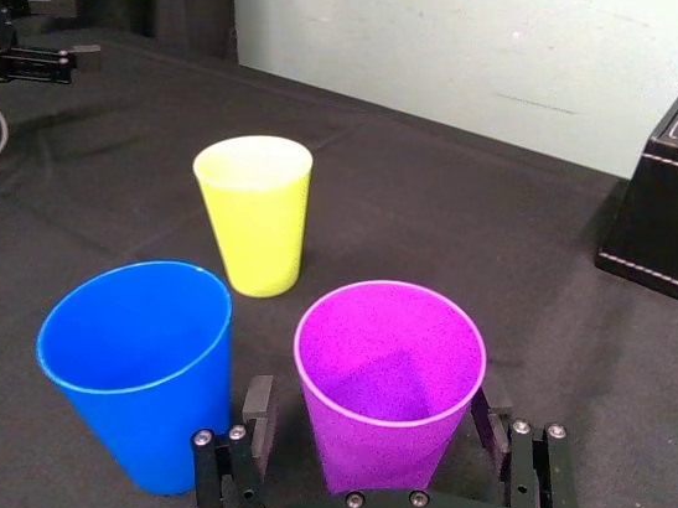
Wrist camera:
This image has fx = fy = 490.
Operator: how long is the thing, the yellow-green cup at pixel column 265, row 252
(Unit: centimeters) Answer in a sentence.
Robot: The span of the yellow-green cup at pixel column 265, row 252 along its longest direction is 9.7 centimeters.
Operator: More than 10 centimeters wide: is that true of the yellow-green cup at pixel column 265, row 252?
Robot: No.
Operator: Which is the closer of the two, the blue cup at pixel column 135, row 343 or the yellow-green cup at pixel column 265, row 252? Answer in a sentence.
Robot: Out of the blue cup at pixel column 135, row 343 and the yellow-green cup at pixel column 265, row 252, closest to the camera is the blue cup.
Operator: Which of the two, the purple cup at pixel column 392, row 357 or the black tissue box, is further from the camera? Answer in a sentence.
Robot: For the purple cup at pixel column 392, row 357 versus the black tissue box, the deeper object is the black tissue box.
